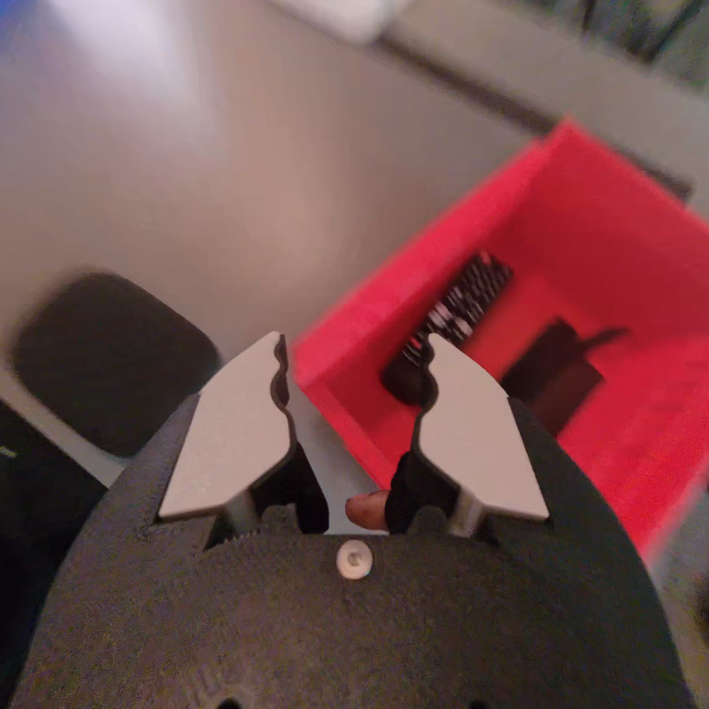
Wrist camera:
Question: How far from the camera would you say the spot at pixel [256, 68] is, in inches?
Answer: The spot at pixel [256, 68] sits about 14.7 inches away.

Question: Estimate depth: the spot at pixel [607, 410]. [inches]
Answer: Maybe 10.1 inches.

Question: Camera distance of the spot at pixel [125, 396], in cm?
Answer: Estimated at 25.7 centimeters.

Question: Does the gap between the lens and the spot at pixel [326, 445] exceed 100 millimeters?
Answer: yes

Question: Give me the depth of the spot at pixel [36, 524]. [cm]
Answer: Estimated at 28.0 centimeters.

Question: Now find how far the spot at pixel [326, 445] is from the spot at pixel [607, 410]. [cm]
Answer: Around 24.6 centimeters, point to point.

